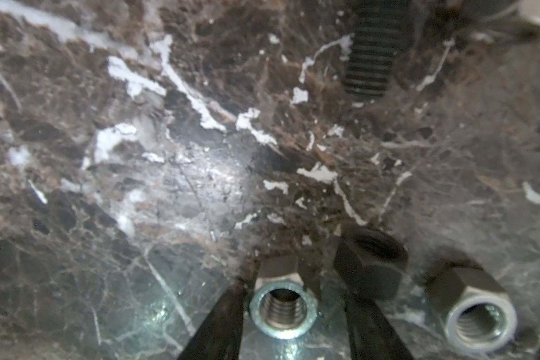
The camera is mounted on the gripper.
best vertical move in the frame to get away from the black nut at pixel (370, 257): down
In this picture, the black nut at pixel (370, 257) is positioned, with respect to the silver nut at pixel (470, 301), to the left.
